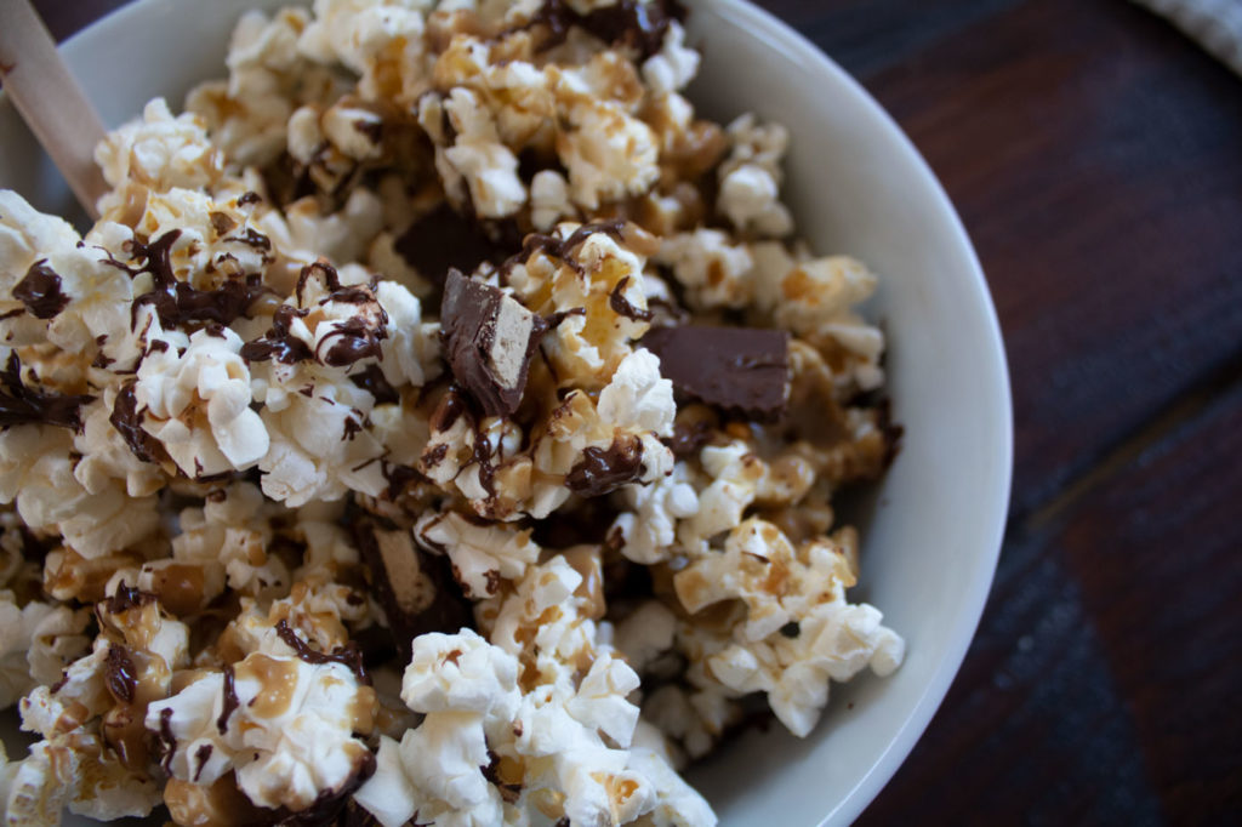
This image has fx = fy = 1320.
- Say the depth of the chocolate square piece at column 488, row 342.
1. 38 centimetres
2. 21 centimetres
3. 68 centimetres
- 2.
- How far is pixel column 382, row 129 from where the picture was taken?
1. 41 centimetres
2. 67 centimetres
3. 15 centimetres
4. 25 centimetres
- 4.
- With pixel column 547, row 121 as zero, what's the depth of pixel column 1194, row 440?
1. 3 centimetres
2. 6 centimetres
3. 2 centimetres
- 2.
